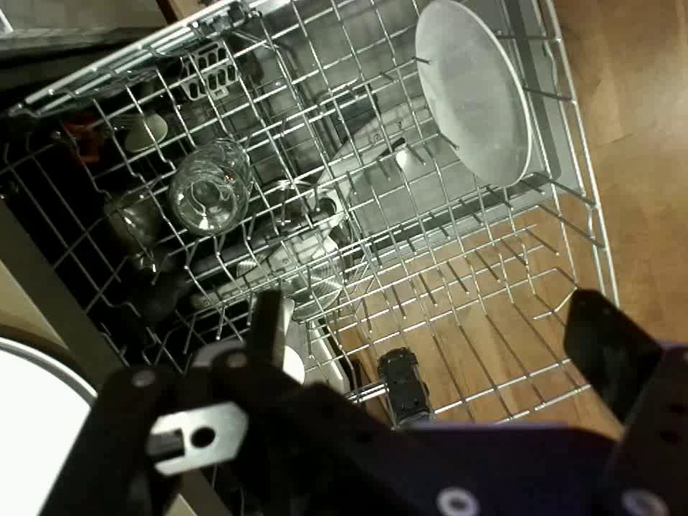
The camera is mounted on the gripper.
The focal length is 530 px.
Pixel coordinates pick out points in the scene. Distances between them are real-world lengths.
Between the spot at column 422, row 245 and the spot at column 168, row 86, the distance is 381 millimetres.
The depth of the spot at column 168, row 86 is 613 millimetres.
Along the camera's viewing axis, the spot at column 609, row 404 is 139 millimetres out.
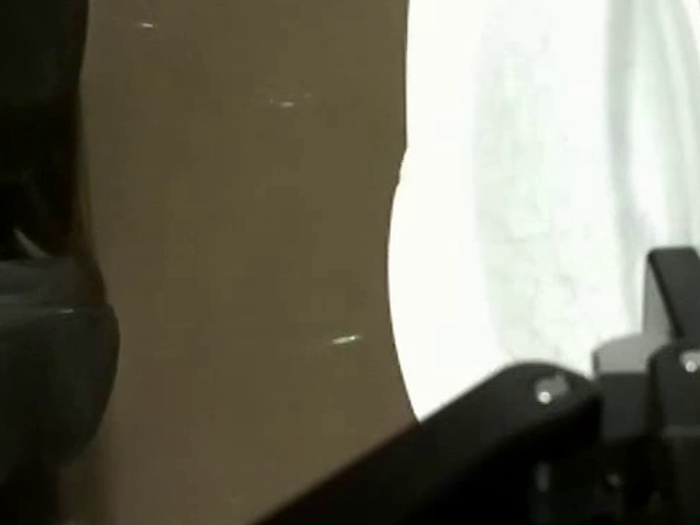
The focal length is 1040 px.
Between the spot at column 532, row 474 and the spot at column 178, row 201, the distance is 454 millimetres.
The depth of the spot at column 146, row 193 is 573 millimetres.
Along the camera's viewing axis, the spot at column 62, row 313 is 609 millimetres out.
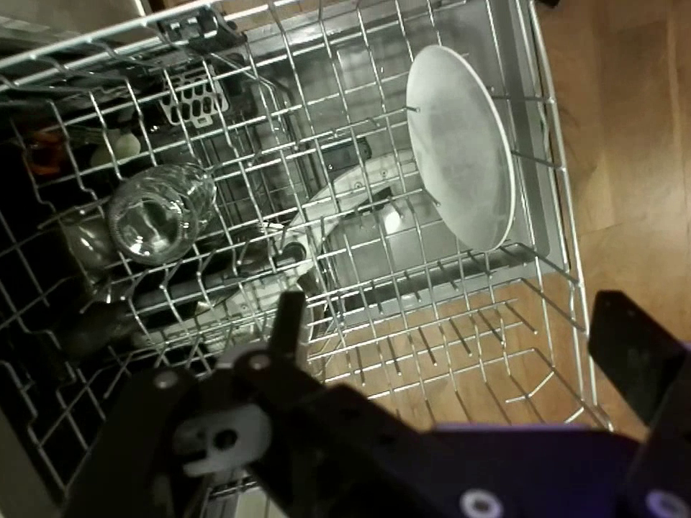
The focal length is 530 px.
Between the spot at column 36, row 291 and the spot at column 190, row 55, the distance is 295 millimetres.
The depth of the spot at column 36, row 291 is 562 millimetres.
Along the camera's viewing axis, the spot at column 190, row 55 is 504 millimetres out.
